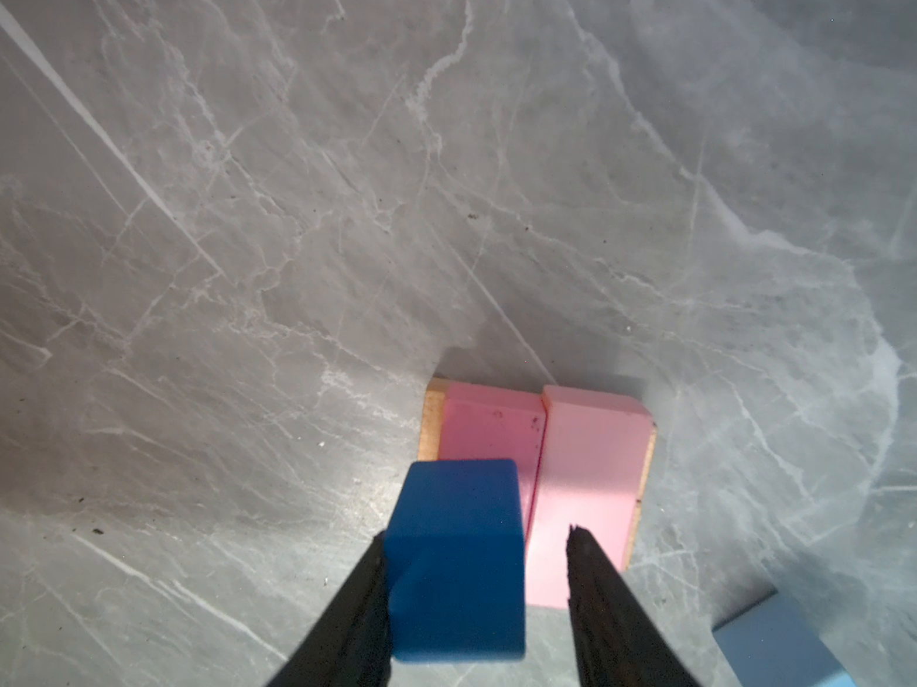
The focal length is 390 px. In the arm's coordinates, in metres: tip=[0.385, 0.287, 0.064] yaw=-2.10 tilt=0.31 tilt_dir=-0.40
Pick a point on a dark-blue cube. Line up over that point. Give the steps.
Dark-blue cube: at (457, 550)
Spot straight below the gripper: (479, 550)
Gap right in the image ~ -0.004 m
Gap up in the image ~ 0.009 m
Image right, in the arm's axes = (cos(yaw), sin(yaw)) = (cos(-2.10), sin(-2.10)) = (-0.505, -0.863)
Image up, in the arm's axes = (-sin(yaw), cos(yaw)) = (0.863, -0.505)
Move = gap right * image right + gap up * image up = -0.004 * (-0.505, -0.863) + 0.009 * (0.863, -0.505) = (0.010, -0.001) m
New position = tip + move = (0.385, 0.287) + (0.010, -0.001) = (0.395, 0.286) m
Length of the move = sqrt(0.010**2 + (-0.001)**2) = 0.010 m
Lined up to begin with (within 0.02 m)? 0.010 < 0.02, so yes
